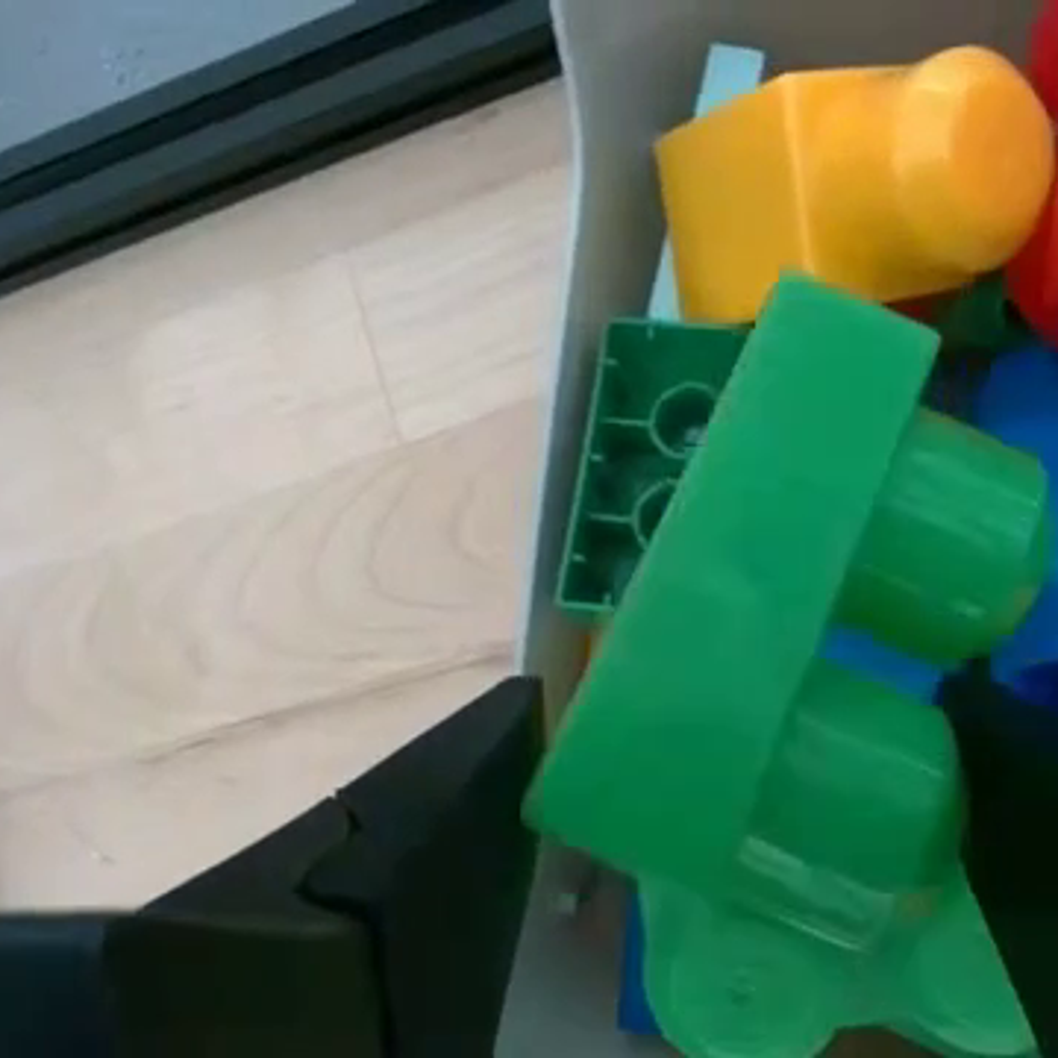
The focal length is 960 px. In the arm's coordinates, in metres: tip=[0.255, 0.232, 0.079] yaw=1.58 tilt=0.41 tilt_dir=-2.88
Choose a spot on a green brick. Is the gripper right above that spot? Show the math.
Green brick: at (786, 677)
Spot straight below the gripper: (733, 705)
Gap right in the picture ~ 0.005 m
Gap up in the picture ~ 0.006 m
Picture right, in the arm's axes = (cos(yaw), sin(yaw)) = (cos(1.58), sin(1.58)) = (-0.009, 1.000)
Picture up, in the arm's axes = (-sin(yaw), cos(yaw)) = (-1.000, -0.009)
Move = gap right * picture right + gap up * picture up = 0.005 * (-0.009, 1.000) + 0.006 * (-1.000, -0.009) = (-0.006, 0.005) m
Target = tip + move = (0.255, 0.232) + (-0.006, 0.005) = (0.249, 0.237) m
Length of the move = sqrt((-0.006)**2 + 0.005**2) = 0.008 m
Lined up (within 0.02 m)? 0.008 < 0.02, so yes
